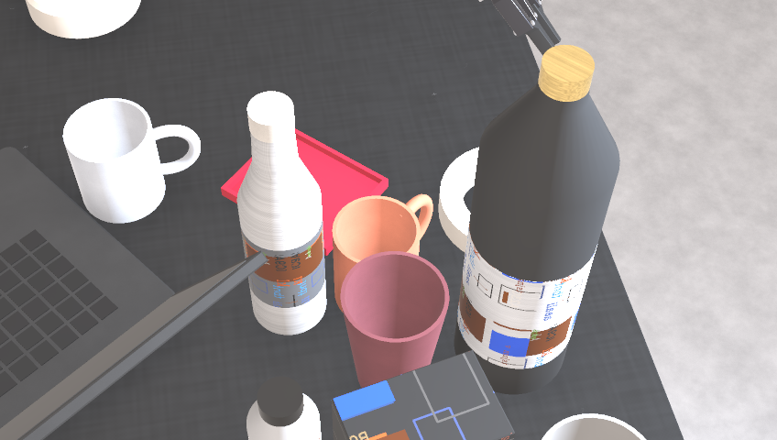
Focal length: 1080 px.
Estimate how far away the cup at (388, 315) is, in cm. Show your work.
True span ≈ 7.4 cm
Edges: (346, 325), (448, 302)
Span in the image = √((448 − 346)² + (325 − 302)²) = 105 px
Distance = focal length × true span ÷ span in the image = 1080 × 7.4 ÷ 105 = 76.1 cm
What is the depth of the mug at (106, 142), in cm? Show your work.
True span ≈ 9.9 cm
Edges: (72, 114), (164, 190)
Span in the image = √((164 − 72)² + (190 − 114)²) = 119 px
Distance = focal length × true span ÷ span in the image = 1080 × 9.9 ÷ 119 = 89.8 cm
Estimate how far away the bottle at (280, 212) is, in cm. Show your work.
True span ≈ 5.8 cm
Edges: (239, 215), (322, 210)
Span in the image = √((322 − 239)² + (215 − 210)²) = 83 px
Distance = focal length × true span ÷ span in the image = 1080 × 5.8 ÷ 83 = 75.5 cm
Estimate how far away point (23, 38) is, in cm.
106.3
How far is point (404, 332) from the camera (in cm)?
84.1
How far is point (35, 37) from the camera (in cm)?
106.4
